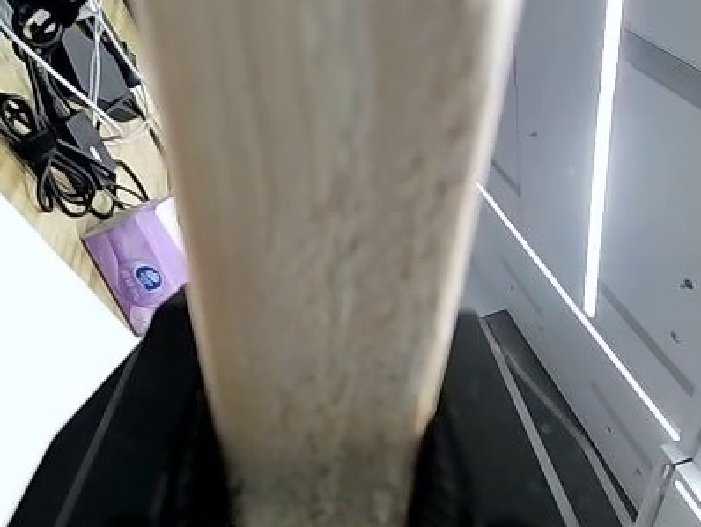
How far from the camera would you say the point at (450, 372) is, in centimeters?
approx. 6.3 cm
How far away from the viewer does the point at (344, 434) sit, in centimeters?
approx. 6.0 cm
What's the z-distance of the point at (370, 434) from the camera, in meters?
approx. 0.061 m
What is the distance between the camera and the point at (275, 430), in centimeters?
approx. 6.0 cm
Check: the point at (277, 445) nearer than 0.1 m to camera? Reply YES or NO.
YES
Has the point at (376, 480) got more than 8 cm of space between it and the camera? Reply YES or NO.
NO
